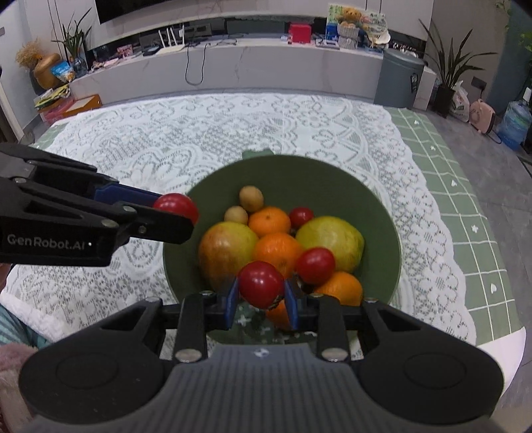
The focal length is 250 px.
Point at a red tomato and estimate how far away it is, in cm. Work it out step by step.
Pixel: (176, 203)
Edge pixels: (158, 197), (199, 213)
Span in pixels = √((199 − 158)² + (213 − 197)²) = 44 px
Physical span ≈ 3.0 cm
Distance = focal length × physical span ÷ span in pixels = 250 × 3.0 ÷ 44 = 17.0 cm
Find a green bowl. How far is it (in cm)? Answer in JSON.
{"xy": [291, 182], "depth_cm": 26.7}
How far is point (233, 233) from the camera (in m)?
0.23
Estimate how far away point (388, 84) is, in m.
1.13
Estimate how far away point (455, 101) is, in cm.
123.2
